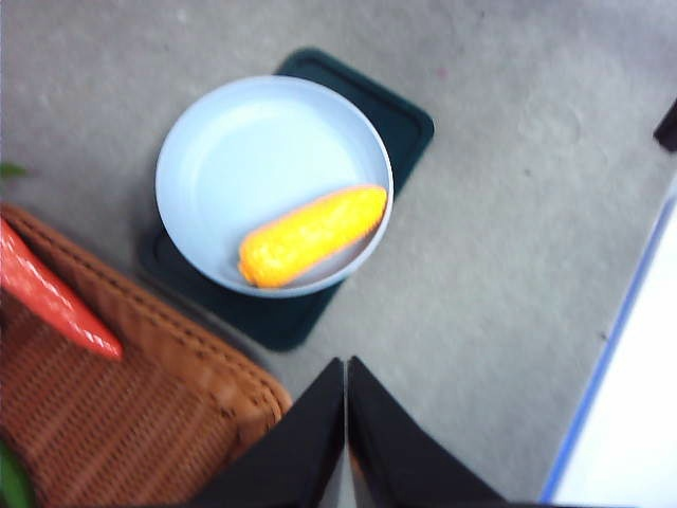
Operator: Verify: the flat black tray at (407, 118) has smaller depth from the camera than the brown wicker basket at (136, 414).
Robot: no
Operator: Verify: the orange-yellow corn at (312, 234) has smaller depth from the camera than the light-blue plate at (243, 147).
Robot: yes
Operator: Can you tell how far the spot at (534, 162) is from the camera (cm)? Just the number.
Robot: 47.7
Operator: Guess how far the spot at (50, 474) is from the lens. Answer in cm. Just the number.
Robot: 35.4
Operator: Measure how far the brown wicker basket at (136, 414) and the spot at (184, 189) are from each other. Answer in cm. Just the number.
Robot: 19.3
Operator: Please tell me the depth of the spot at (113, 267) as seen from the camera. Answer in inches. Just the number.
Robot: 16.4
